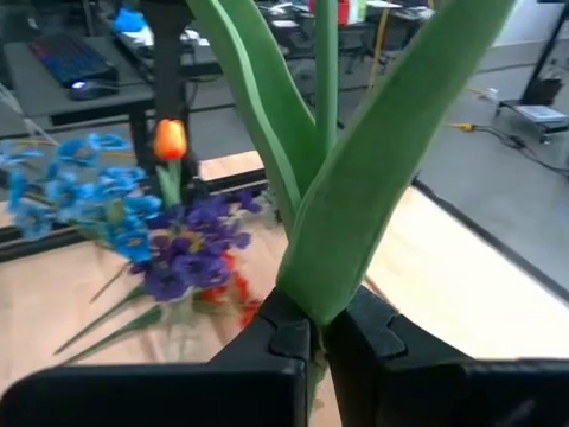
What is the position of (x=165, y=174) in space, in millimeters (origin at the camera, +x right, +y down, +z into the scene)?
(-136, -44, 439)

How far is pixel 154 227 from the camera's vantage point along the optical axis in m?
0.335

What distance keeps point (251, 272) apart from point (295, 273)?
0.599 metres

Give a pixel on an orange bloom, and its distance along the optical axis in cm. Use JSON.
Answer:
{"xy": [168, 139], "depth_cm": 43.0}

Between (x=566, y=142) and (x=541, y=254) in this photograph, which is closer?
(x=541, y=254)

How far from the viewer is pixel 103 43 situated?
133.0 centimetres

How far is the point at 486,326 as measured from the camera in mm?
435

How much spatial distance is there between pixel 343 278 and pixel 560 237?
260.6 cm

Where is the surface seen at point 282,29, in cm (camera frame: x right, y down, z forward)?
(-1.1, -108.6, 225.1)

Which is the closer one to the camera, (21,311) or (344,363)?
(344,363)

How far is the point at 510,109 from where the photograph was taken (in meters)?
3.484

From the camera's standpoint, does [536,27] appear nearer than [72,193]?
No

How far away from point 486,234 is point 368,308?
2368mm

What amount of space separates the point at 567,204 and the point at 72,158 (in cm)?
290.4

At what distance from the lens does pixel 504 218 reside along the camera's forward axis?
227.9 centimetres

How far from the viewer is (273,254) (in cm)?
71.2

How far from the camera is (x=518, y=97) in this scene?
3.601 meters

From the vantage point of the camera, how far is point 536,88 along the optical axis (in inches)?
129.43
